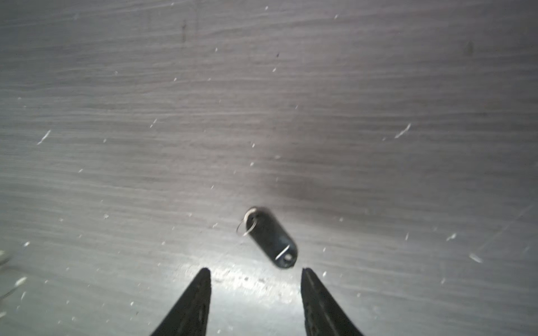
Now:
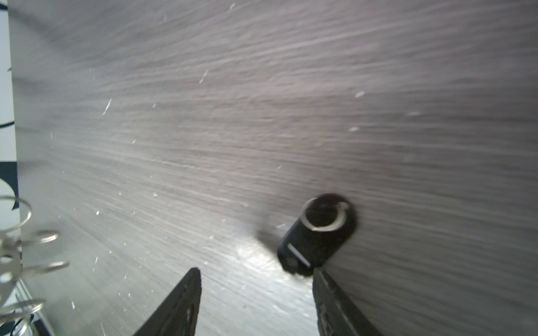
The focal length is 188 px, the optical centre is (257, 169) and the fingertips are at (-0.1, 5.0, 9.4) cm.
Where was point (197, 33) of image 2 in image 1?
[147, 91]
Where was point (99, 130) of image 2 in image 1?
[32, 159]
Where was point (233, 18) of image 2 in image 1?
[176, 87]
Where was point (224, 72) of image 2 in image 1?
[170, 122]
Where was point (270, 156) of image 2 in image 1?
[205, 180]
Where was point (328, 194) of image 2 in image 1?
[242, 202]
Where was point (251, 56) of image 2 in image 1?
[190, 115]
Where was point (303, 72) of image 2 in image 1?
[223, 129]
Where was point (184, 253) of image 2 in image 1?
[139, 261]
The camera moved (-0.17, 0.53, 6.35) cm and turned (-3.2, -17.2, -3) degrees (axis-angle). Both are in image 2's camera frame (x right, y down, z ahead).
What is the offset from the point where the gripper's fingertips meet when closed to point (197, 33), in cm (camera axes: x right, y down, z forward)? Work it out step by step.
Match in image 1: (147, 91)
Lens distortion: small
Without the rotation = (147, 91) rotated by (3.2, 17.2, 3) degrees = (215, 84)
Parallax in y = 84 − 33 = 51 px
Pixels from centre = 84 − 169 = -85 px
Depth = (focal length × move down − pixels from centre × move ahead) ÷ parallax = (188 × 0.53 − (-85) × 6.35) ÷ 51 = (99.64 − (-539.75)) ÷ 51 = 639.39 ÷ 51 = 12.5 cm
Right of the camera ≈ -4.0 cm
Down from the camera ≈ -8.5 cm
Offset = (right, down, depth) − fingertips = (-4.0, -8.5, 12.5) − (-0.1, 5.0, 9.4) = (-3.9, -13.5, 3.1) cm
Between the fingers? no
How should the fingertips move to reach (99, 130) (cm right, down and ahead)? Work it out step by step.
Match in image 1: (32, 159)
Lens distortion: small
Without the rotation = (32, 159) rotated by (3.2, 17.2, 3) degrees = (135, 144)
Parallax in x = 135 − 99 = 36 px
Pixels from centre = 135 − 257 = -122 px
Depth = (focal length × move right − pixels from centre × move ahead) ÷ parallax = (188 × (-0.17) − (-122) × 6.35) ÷ 36 = (-31.96 − (-774.7)) ÷ 36 = 742.74 ÷ 36 = 20.6 cm
Right of the camera ≈ -17.3 cm
Down from the camera ≈ -4.1 cm
Offset = (right, down, depth) − fingertips = (-17.3, -4.1, 20.6) − (-0.1, 5.0, 9.4) = (-17.2, -9.1, 11.2) cm
Between the fingers? no
